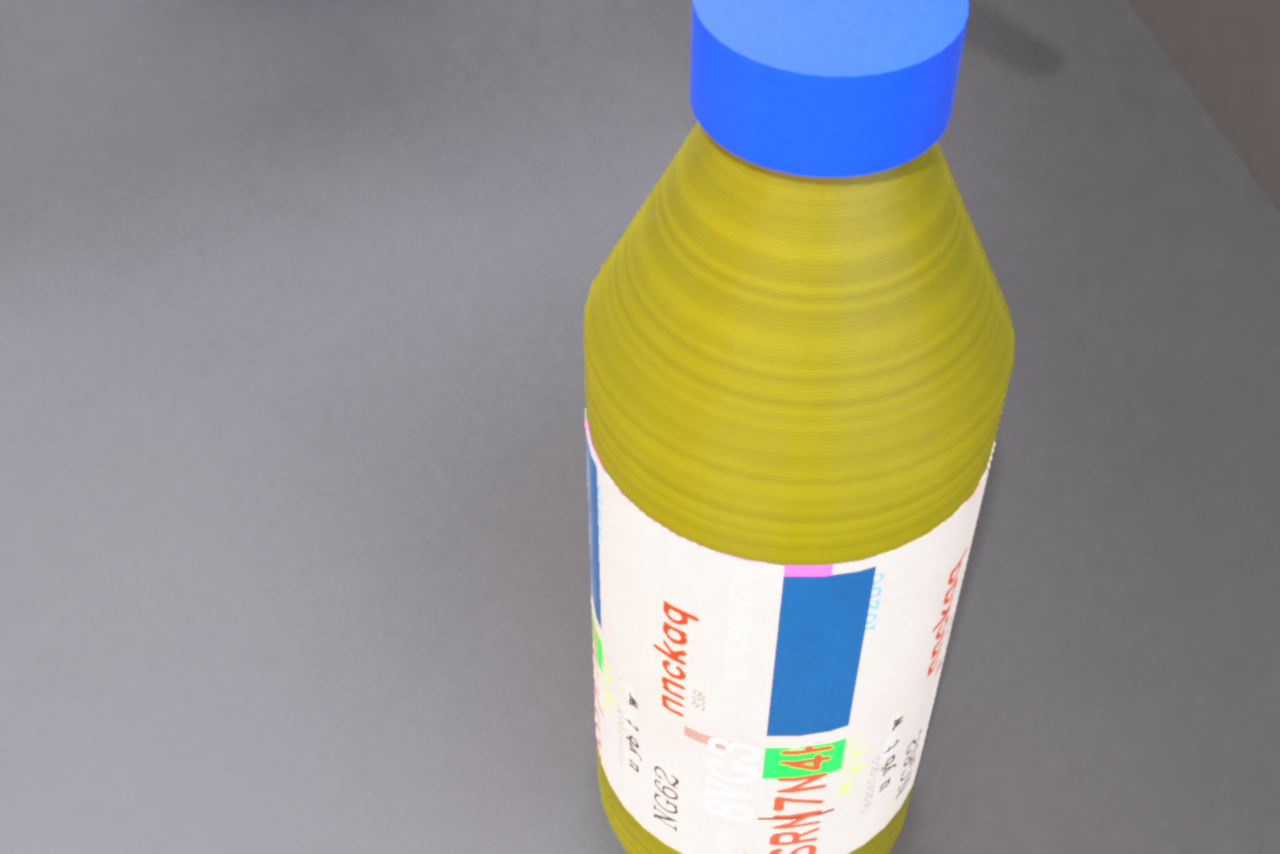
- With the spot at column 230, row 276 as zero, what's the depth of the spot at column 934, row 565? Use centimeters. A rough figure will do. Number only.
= -17
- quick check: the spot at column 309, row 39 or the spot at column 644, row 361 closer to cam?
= spot at column 644, row 361
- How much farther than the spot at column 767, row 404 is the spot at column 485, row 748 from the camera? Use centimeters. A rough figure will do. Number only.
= 11
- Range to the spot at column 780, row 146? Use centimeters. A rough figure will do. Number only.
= 17
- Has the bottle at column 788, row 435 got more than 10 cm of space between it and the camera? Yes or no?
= Yes.
